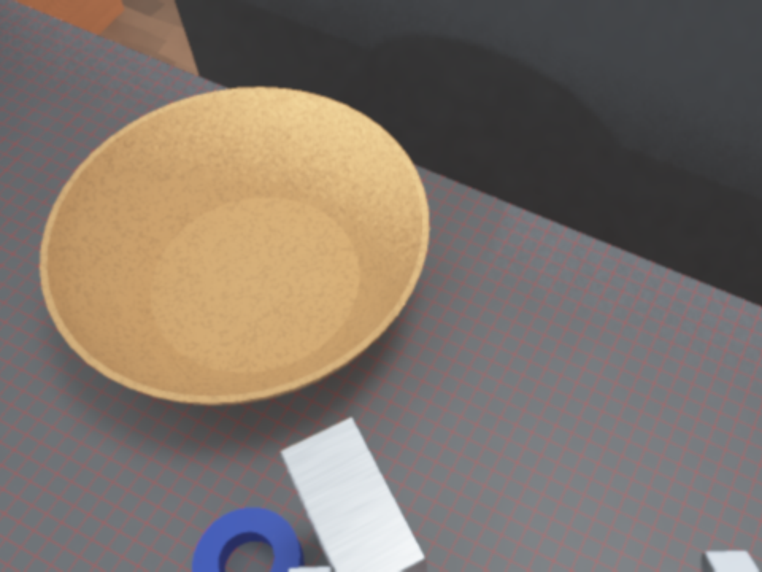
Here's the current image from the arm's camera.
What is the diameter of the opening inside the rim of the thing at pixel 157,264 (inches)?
9.4 inches
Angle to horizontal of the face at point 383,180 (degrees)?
55°
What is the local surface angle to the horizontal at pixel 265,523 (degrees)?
0°
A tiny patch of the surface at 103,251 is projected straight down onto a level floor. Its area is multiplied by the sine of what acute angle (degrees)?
40°
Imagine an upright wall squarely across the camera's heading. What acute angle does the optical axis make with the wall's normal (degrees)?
58°
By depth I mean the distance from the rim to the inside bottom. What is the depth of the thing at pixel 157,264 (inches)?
2.5 inches
